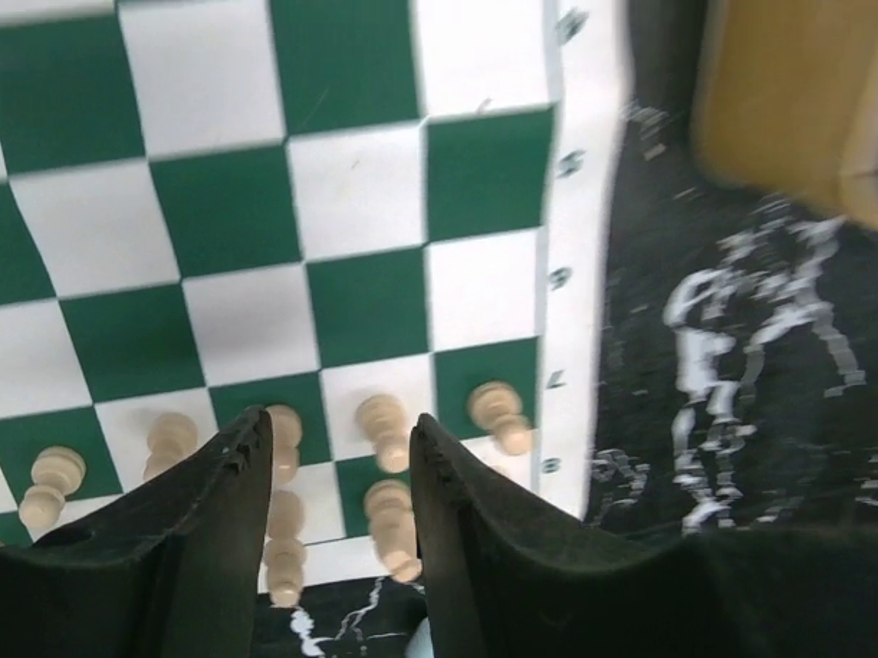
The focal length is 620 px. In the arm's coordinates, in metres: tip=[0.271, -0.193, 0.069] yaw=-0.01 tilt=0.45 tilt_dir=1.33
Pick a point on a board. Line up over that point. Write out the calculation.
Board: at (224, 209)
Going straight down, the gripper lands at: (322, 335)
Gap right in the picture ≈ -0.027 m
Gap up in the picture ≈ 0.041 m
Picture right, in the arm's axes = (cos(yaw), sin(yaw)) = (cos(-0.01), sin(-0.01)) = (1.000, -0.010)
Picture up, in the arm's axes = (-sin(yaw), cos(yaw)) = (0.010, 1.000)
Move = gap right × picture right + gap up × picture up = -0.027 × (1.000, -0.010) + 0.041 × (0.010, 1.000) = (-0.027, 0.041) m
Goal = tip + move = (0.271, -0.193) + (-0.027, 0.041) = (0.244, -0.152) m
Distance to move = √((-0.027)² + 0.041²) = 0.049 m
Lined up before the move (within 0.02 m)? 0.049 ≥ 0.02, so no
